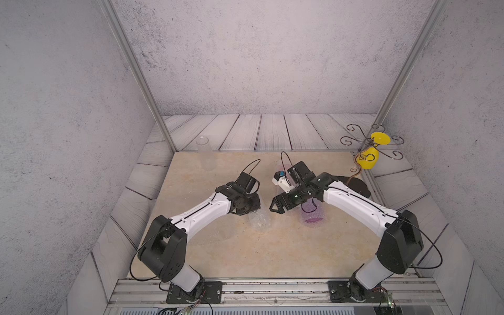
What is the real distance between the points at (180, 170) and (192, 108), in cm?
35.7
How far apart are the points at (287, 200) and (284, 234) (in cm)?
25.6
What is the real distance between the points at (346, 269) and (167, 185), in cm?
95.0
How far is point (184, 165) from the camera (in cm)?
117.7
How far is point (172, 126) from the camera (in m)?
1.132
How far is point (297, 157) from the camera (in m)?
1.213
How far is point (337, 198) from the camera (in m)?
0.545
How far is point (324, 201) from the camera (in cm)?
59.5
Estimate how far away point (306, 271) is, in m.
0.801
